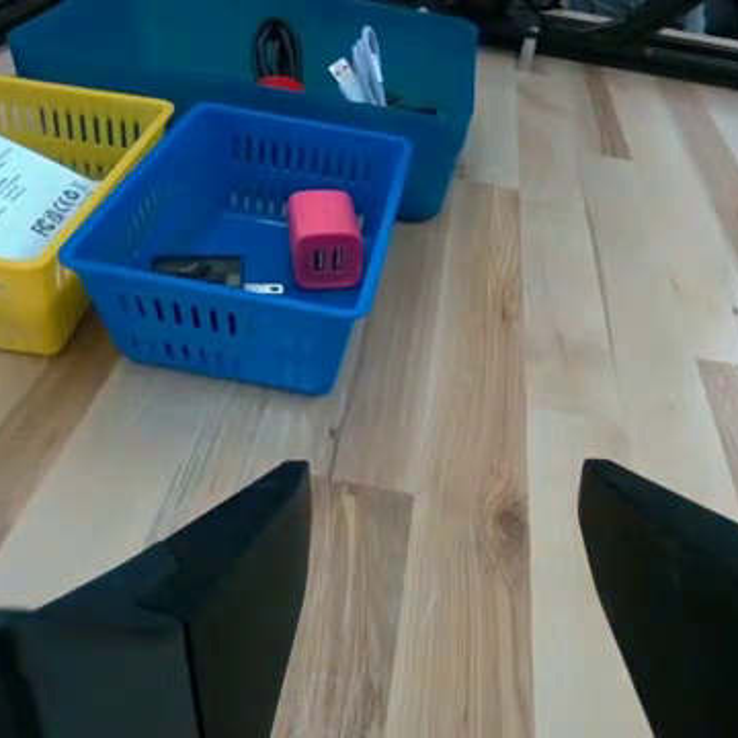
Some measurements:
(1) Could a parallel gripper set to 2 cm close around the pink charger?
Solution: no
(2) What's the distance from my viewpoint to the pink charger?
Solution: 31.1 cm
(3) What would a ruler say the pink charger is, lengthwise?
Solution: 4.6 cm
